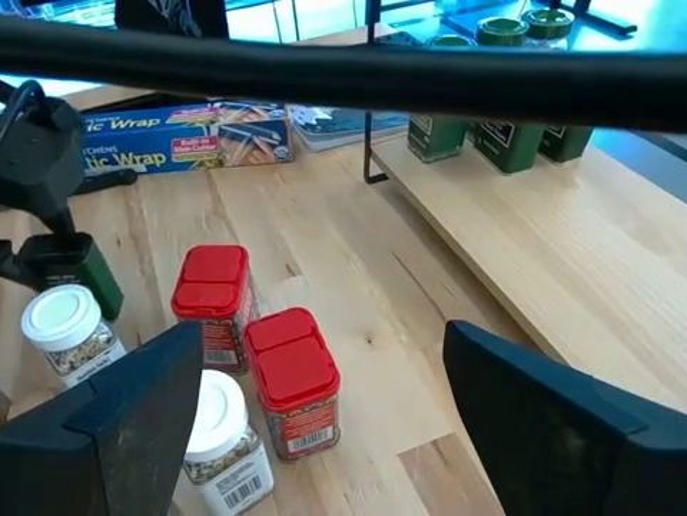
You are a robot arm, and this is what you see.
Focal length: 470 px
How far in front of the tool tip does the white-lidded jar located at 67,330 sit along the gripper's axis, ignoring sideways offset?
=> 14.7 cm.
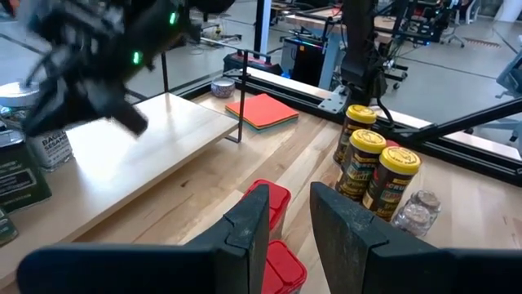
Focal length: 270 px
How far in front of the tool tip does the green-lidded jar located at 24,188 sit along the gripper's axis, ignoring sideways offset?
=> 16.1 cm.
